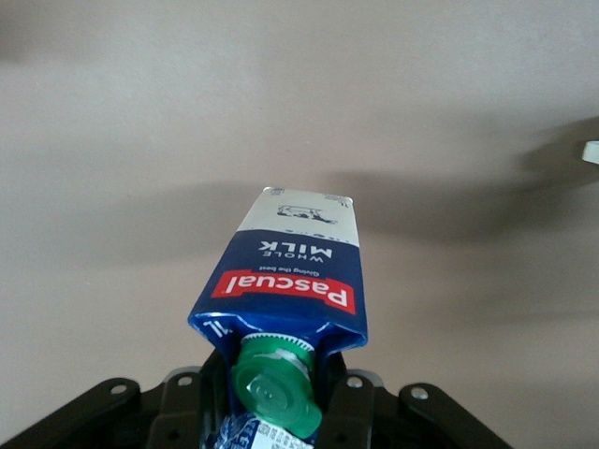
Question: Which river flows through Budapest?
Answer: The Danube

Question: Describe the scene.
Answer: A black gripper holds a blue and white Pascual whole milk carton with a green cap, its lettering upside down in the view. Behind it is a plain, pale surface with soft shadows. A small part of a whitish object shows at the right edge.

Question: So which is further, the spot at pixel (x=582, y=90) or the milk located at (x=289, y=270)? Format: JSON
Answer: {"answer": "spot at pixel (x=582, y=90)"}

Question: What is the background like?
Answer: A plain beige-grey surface with shadows

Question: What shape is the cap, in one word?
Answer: Round

